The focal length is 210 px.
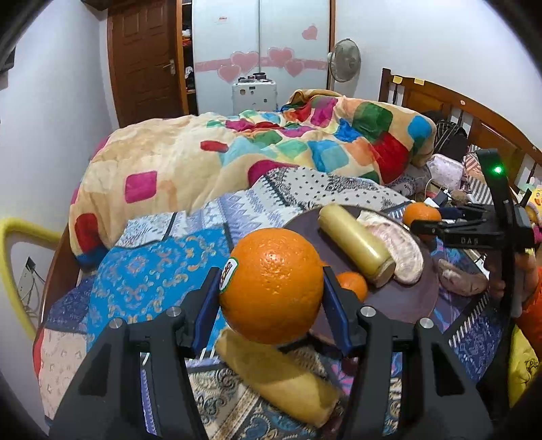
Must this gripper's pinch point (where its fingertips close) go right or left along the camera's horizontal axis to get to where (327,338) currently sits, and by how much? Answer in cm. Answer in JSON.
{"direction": "right", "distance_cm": 4.4}

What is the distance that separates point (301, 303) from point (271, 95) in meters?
1.72

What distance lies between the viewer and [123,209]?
0.41 metres

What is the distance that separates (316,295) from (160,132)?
0.74 metres

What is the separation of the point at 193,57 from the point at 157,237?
1870mm

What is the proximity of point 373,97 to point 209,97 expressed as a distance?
1486 mm

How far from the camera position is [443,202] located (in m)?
0.55

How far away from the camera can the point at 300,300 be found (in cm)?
8.6

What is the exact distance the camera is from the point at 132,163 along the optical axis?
0.46m

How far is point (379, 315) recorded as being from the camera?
70 millimetres

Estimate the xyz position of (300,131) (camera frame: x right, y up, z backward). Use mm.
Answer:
(100, 296, -664)

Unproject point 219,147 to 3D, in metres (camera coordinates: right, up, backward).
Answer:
(-0.149, 0.202, -0.554)

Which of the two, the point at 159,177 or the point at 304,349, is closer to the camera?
the point at 304,349

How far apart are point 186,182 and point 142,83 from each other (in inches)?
91.42

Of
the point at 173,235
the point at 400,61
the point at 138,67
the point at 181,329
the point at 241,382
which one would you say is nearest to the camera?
the point at 181,329

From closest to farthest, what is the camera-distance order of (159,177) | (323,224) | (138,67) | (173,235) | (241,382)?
1. (241,382)
2. (323,224)
3. (173,235)
4. (159,177)
5. (138,67)

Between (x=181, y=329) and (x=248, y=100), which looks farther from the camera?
(x=248, y=100)

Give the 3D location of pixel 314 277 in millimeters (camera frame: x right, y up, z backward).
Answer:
(20, -28, -94)

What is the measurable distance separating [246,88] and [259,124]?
0.85 meters

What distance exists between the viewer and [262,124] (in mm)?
841

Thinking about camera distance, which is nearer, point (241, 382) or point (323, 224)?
point (241, 382)

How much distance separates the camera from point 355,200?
30.8cm

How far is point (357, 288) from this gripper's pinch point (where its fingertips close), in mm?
84

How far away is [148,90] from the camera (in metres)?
1.76

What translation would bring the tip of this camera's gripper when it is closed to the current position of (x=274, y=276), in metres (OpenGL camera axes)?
(0.002, 0.010, 0.044)

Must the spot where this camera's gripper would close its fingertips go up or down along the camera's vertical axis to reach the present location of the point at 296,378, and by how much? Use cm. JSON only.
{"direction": "down", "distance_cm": 7.4}

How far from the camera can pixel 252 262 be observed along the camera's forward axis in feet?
0.30
